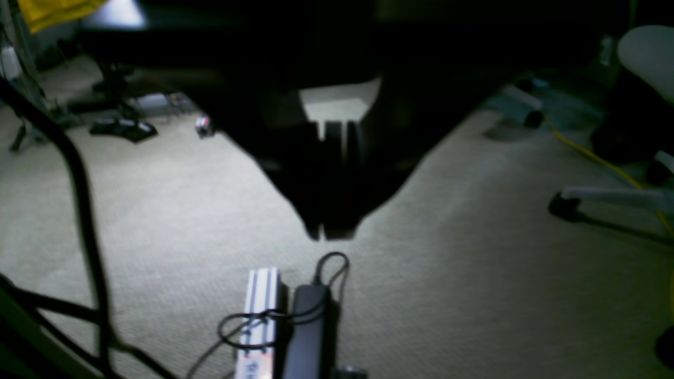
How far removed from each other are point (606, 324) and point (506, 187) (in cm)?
45.4

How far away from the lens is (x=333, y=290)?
0.659 m

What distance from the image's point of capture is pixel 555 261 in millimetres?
697

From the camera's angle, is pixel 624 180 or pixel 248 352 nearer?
pixel 248 352

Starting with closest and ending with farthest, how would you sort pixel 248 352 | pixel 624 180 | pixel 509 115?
pixel 248 352
pixel 624 180
pixel 509 115

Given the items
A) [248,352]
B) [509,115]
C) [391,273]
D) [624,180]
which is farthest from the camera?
[509,115]

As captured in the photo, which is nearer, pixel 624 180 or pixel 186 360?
pixel 186 360

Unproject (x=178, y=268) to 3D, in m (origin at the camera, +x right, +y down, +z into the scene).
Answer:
(-0.420, 0.214, 0.750)

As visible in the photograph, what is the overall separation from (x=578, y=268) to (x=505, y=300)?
0.720 feet

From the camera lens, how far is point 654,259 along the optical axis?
675 mm

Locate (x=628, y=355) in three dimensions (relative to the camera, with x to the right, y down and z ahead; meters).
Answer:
(0.565, 0.322, 0.516)

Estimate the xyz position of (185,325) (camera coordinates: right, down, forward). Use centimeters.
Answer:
(-33.3, 30.1, 62.7)

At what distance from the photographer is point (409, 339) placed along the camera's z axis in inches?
22.51

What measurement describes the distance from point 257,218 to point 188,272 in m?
0.228

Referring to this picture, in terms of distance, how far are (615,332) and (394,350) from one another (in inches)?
17.59

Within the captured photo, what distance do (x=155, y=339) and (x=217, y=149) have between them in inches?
33.34

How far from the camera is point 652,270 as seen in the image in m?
0.653

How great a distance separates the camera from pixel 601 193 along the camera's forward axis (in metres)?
0.717

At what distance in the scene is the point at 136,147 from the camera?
4.309 feet

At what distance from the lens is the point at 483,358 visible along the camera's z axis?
1.782ft

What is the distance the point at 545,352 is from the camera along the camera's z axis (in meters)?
0.544

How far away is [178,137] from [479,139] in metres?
1.406
